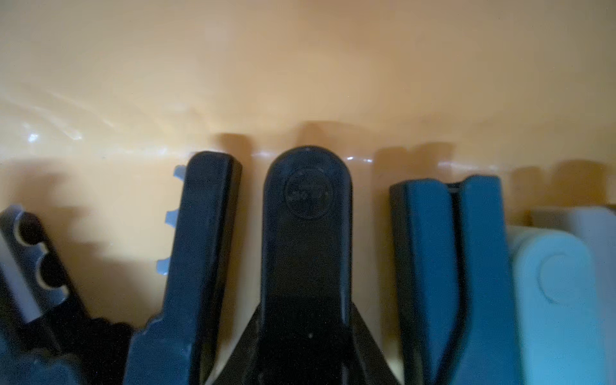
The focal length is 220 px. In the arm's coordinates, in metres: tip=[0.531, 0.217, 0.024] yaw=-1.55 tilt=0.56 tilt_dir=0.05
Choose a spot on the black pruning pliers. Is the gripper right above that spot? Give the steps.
Black pruning pliers: pixel (306, 200)
Going straight down, the gripper lands at: (307, 313)
Gap right in the picture ≈ 0.000 m
Gap up in the picture ≈ 0.045 m
Picture right, in the arm's axes = (cos(yaw), sin(yaw)) = (cos(-1.55), sin(-1.55)) = (0.021, -1.000)
Picture up, in the arm's axes = (-sin(yaw), cos(yaw)) = (1.000, 0.021)
Move = gap right × picture right + gap up × picture up = 0.000 × (0.021, -1.000) + 0.045 × (1.000, 0.021) = (0.045, 0.001) m
New position = tip + move = (0.531, 0.217) + (0.045, 0.001) = (0.576, 0.218) m
Length of the move = √(0.045² + 0.001²) = 0.045 m
Lined up (within 0.02 m)? 0.045 ≥ 0.02, so no
